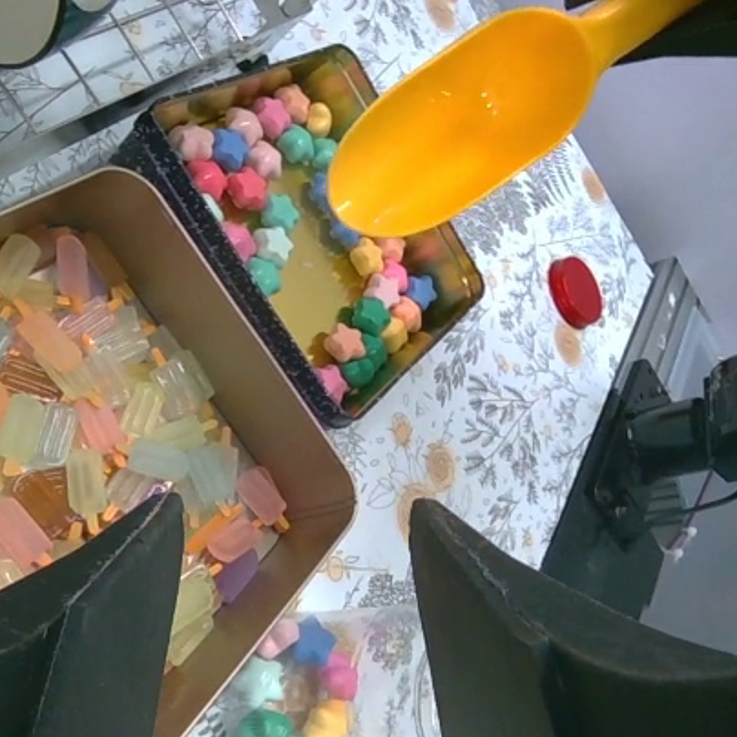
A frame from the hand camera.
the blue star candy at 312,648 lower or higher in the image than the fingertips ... lower
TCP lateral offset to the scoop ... right: 8.6 centimetres
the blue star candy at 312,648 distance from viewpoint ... 31.7 centimetres
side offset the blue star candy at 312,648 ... right: 0.6 centimetres
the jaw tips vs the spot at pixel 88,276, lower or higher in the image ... lower
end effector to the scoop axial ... 22.2 centimetres
